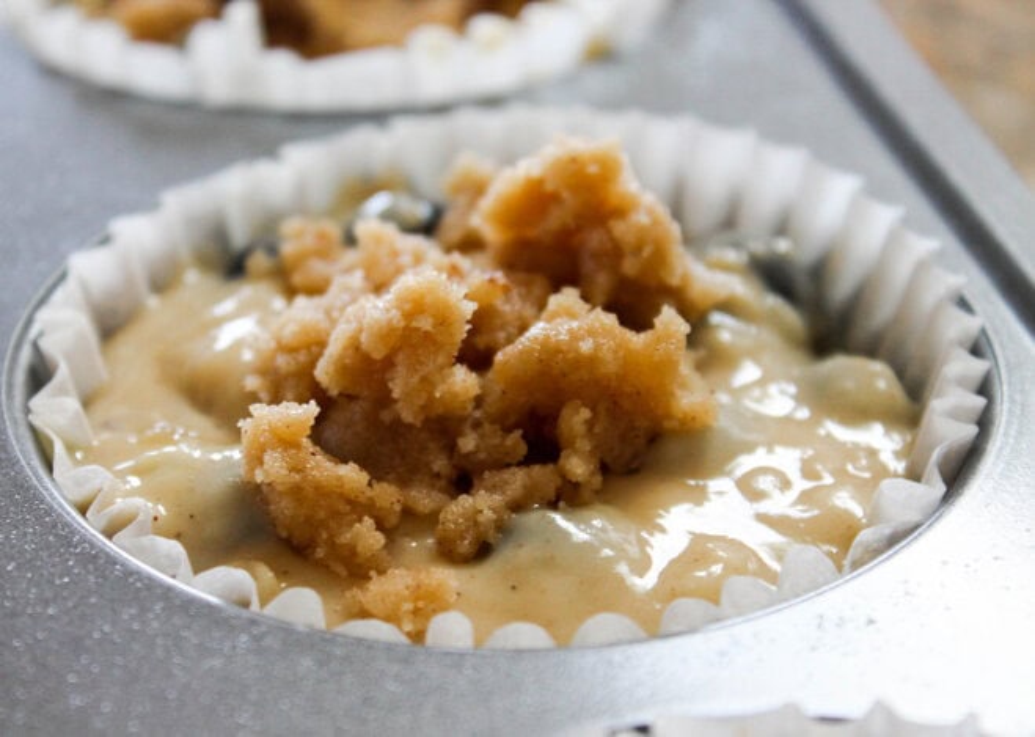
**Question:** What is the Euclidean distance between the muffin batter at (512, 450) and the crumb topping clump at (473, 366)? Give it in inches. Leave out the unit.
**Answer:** 0.3

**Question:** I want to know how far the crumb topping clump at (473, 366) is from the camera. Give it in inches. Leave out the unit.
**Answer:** 5.6

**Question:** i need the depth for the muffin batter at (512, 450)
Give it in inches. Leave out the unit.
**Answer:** 5.4

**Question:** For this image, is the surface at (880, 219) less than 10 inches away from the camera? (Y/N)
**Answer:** Y

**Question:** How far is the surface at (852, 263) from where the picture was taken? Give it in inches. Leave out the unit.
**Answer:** 6.5

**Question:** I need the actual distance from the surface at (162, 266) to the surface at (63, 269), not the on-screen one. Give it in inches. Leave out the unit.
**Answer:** 0.4

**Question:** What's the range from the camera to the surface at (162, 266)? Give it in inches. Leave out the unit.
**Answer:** 6.5

